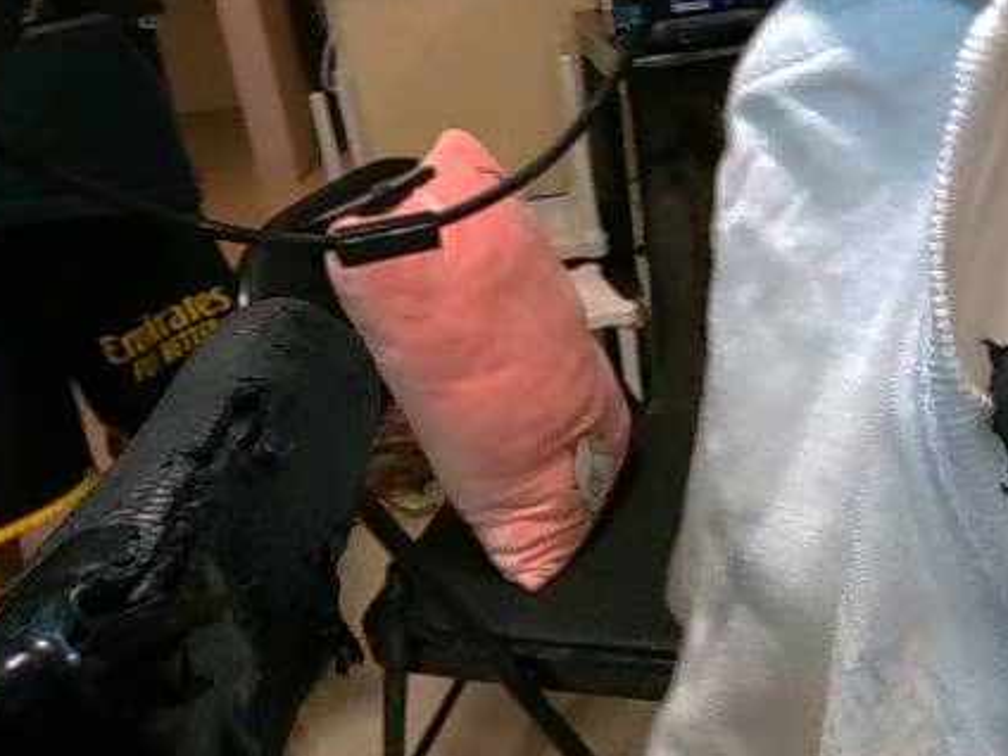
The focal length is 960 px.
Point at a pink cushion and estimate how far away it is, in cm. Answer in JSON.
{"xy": [486, 350], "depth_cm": 81.3}
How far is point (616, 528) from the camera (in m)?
0.874
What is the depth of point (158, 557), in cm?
6.1
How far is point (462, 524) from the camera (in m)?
0.875
